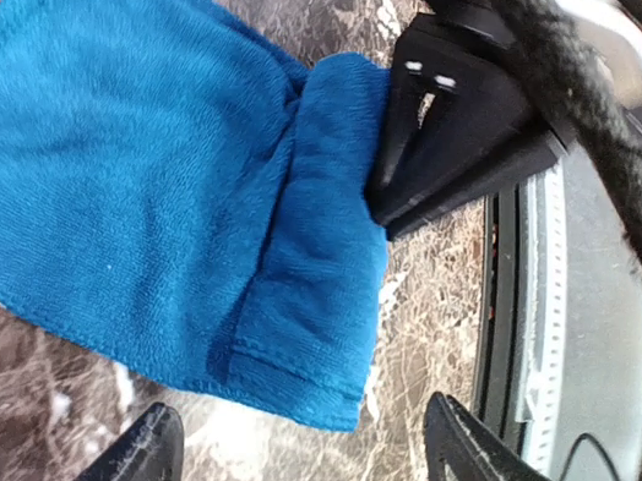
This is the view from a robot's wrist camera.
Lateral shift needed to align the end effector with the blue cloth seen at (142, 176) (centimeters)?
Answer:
Left 5.8 cm.
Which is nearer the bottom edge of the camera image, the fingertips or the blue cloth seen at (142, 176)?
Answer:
The fingertips.
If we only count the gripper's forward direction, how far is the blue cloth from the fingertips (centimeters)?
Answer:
About 7.3 cm.
